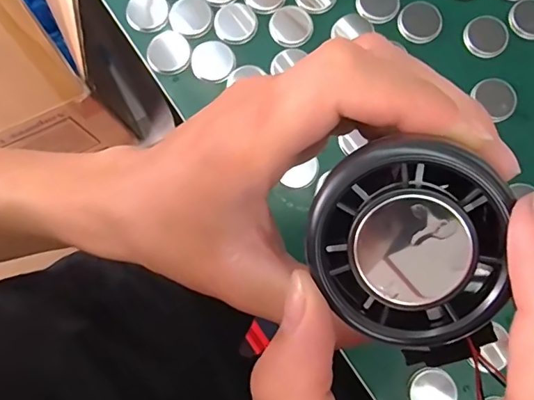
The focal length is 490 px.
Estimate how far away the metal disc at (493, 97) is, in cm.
33.5
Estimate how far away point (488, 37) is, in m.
0.343
